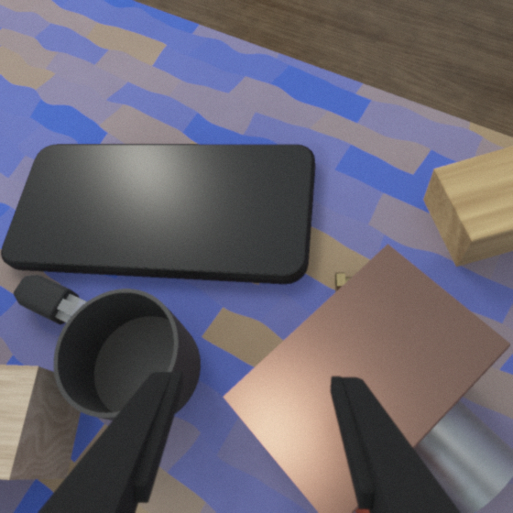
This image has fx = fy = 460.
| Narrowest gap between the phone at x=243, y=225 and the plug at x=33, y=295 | 0.2in |
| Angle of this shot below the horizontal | 64° |
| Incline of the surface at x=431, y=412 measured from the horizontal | 0° |
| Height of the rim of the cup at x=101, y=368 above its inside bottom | 1.1in |
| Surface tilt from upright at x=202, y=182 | 90° |
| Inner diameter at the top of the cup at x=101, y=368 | 1.7in |
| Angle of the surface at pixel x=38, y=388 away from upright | 0° |
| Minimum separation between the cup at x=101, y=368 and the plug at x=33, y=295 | 0.4in |
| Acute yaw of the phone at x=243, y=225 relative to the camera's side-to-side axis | 6° |
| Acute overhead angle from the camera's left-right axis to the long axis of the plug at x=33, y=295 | 25° |
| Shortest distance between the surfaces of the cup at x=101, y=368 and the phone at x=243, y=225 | 0.7in |
